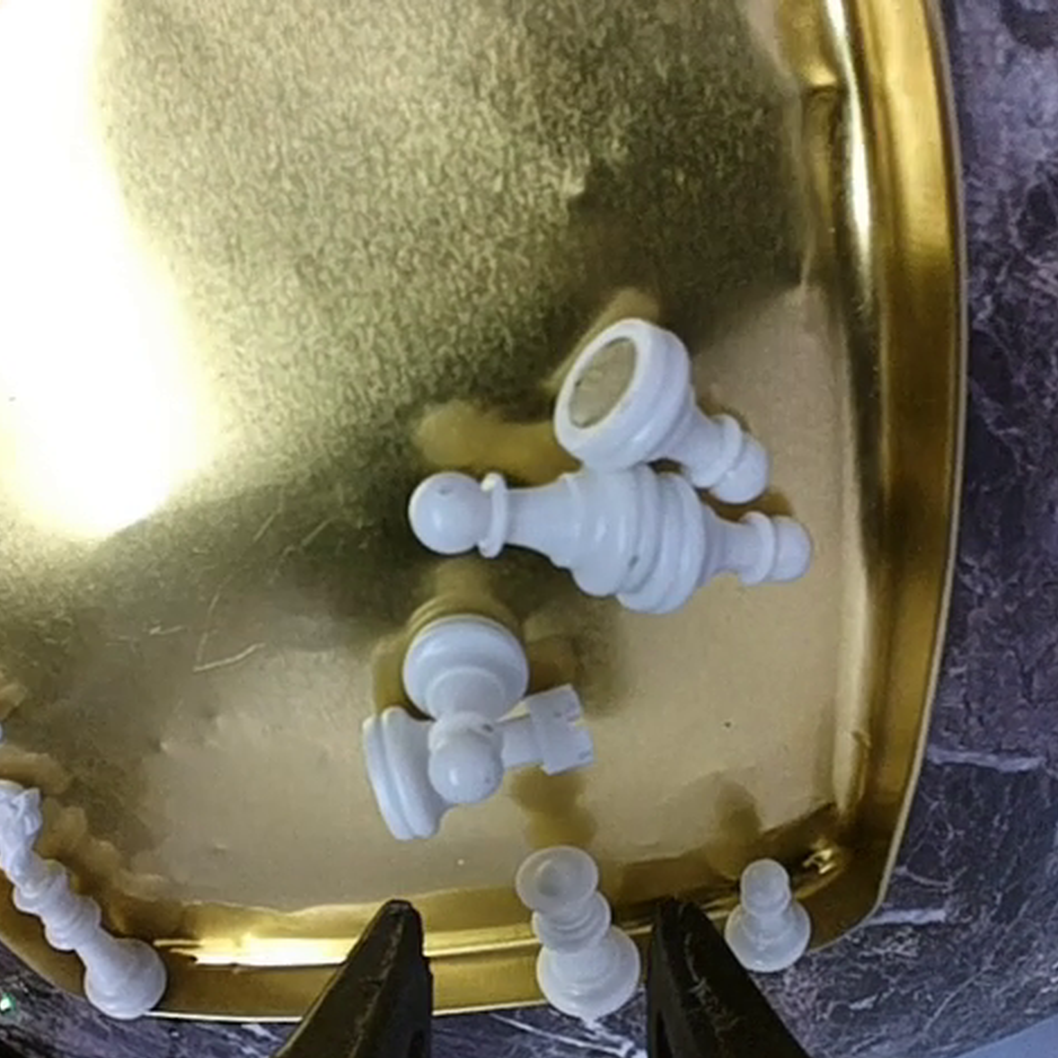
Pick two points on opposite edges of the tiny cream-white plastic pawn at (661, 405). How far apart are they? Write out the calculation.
Physical span ≈ 1.9 cm
Endpoints: (564, 381), (739, 425)
Span in pixels = √((739 − 564)² + (425 − 381)²) = 180 px
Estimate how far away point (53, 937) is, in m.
0.120
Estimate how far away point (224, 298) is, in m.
0.074
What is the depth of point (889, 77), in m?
0.061
